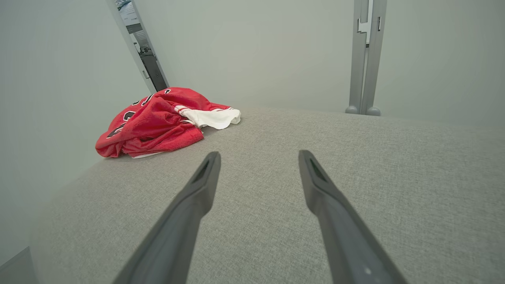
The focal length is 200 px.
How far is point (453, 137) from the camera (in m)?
0.262
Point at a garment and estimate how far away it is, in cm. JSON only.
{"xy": [157, 122], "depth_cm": 35.7}
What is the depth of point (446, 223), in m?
0.166
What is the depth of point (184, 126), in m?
0.387
